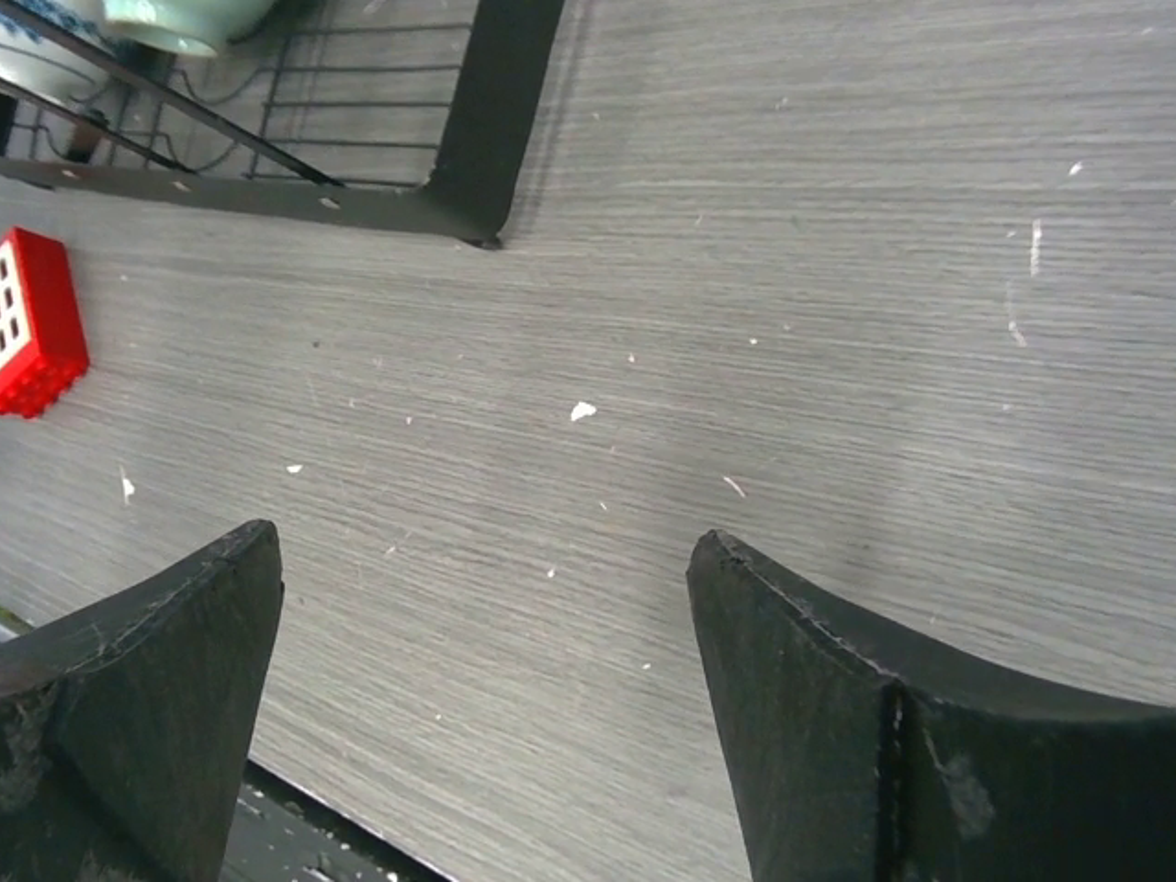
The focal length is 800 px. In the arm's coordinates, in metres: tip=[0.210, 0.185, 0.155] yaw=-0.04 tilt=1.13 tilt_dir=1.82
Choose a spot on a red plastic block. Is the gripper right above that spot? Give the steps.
Red plastic block: pixel (19, 293)
Going straight down, the gripper lands at: (711, 568)
Gap right in the image: about -0.392 m
Gap up in the image: about 0.165 m
Image right, in the arm's axes = (cos(yaw), sin(yaw)) = (cos(-0.04), sin(-0.04)) = (0.999, -0.040)
Image up, in the arm's axes = (-sin(yaw), cos(yaw)) = (0.040, 0.999)
Move = gap right * image right + gap up * image up = -0.392 * (0.999, -0.040) + 0.165 * (0.040, 0.999) = (-0.385, 0.181) m
Target = tip + move = (0.210, 0.185) + (-0.385, 0.181) = (-0.175, 0.366) m
Distance to move = sqrt((-0.385)^2 + 0.181^2) = 0.425 m
Lined up (within 0.02 m)? 0.425 >= 0.02, so no
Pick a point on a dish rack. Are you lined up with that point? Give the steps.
Dish rack: pixel (355, 124)
Going straight down, the gripper lands at: (711, 568)
Gap right in the image: about -0.160 m
Gap up in the image: about 0.215 m
Image right, in the arm's axes = (cos(yaw), sin(yaw)) = (cos(-0.04), sin(-0.04)) = (0.999, -0.040)
Image up, in the arm's axes = (-sin(yaw), cos(yaw)) = (0.040, 0.999)
Move = gap right * image right + gap up * image up = -0.160 * (0.999, -0.040) + 0.215 * (0.040, 0.999) = (-0.151, 0.221) m
Target = tip + move = (0.210, 0.185) + (-0.151, 0.221) = (0.059, 0.406) m
Distance to move = sqrt((-0.151)^2 + 0.221^2) = 0.268 m
Lined up (within 0.02 m)? 0.268 >= 0.02, so no
